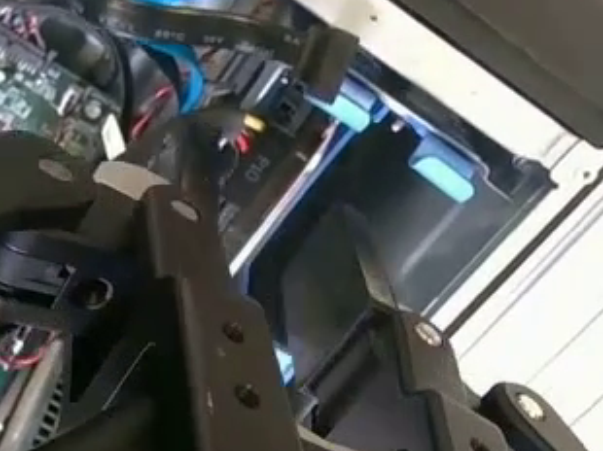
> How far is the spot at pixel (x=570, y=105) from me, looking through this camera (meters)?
0.173 metres
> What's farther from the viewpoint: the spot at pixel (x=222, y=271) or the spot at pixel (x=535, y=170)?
the spot at pixel (x=535, y=170)
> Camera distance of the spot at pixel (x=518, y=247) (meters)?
0.192 metres
